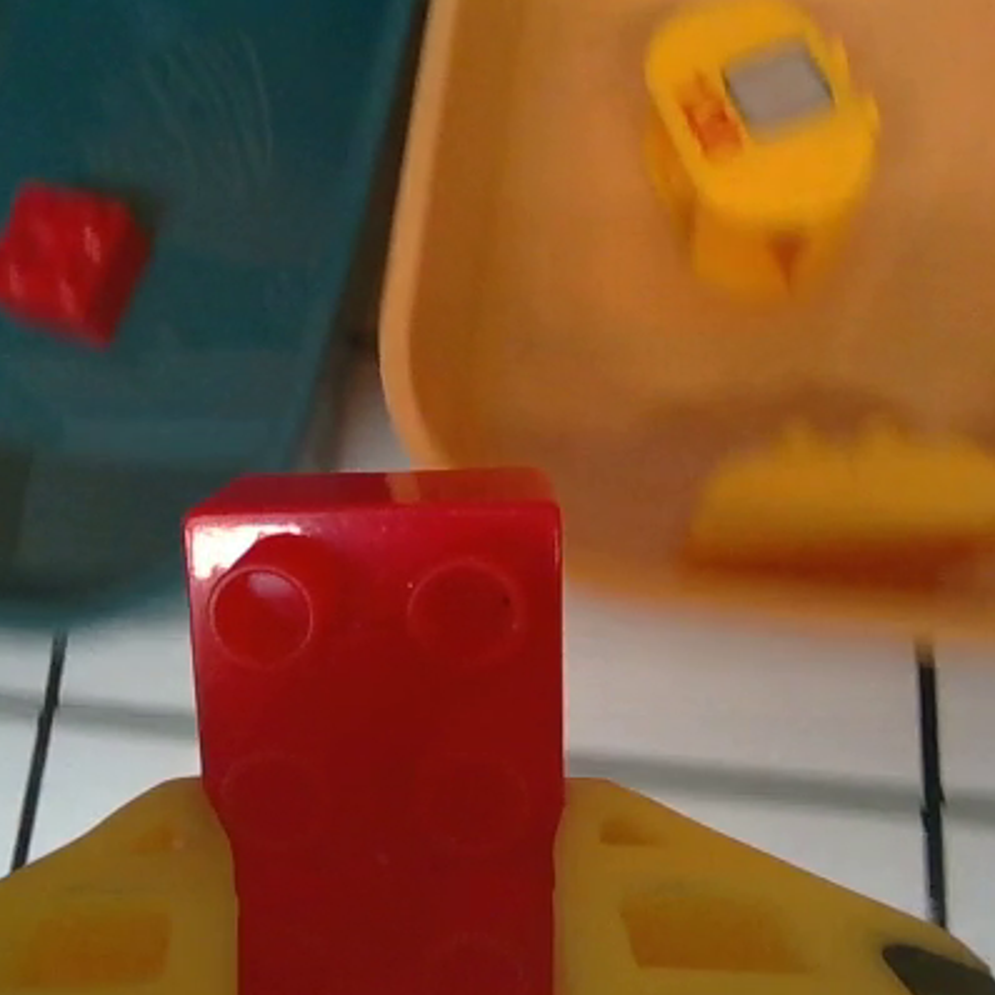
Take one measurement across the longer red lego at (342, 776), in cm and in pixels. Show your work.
Real span: about 2.9 cm
Opposite edges: (202, 779), (562, 772)
Span in the image = sqrt((562 - 202)^2 + (779 - 772)^2) = 360 px
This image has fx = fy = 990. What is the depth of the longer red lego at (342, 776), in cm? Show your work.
Depth = focal length * real span / span in the image = 990 * 2.9 / 360 = 8.0 cm
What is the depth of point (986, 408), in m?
0.22
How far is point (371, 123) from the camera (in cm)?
19.5
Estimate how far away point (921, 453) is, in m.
0.19
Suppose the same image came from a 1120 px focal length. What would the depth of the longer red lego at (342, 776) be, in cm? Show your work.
Depth = focal length * real span / span in the image = 1120 * 2.9 / 360 = 9.0 cm
